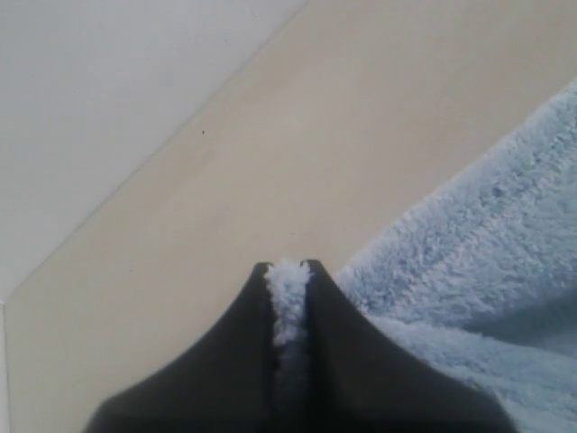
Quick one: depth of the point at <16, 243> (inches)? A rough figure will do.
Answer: 26 inches
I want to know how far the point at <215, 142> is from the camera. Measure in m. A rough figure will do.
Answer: 0.60 meters
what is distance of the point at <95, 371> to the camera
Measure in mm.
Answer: 547 millimeters
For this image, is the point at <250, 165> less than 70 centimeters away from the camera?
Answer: yes
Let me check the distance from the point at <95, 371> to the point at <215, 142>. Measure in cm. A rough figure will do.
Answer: 32 centimeters
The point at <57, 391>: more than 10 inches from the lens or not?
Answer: yes
